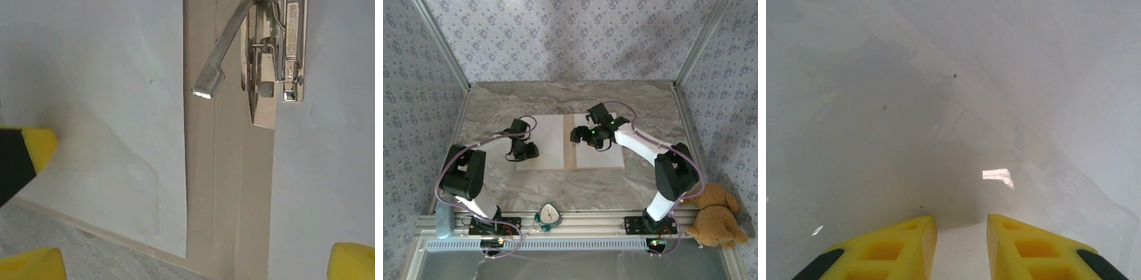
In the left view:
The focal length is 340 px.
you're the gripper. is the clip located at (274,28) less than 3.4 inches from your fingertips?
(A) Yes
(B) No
B
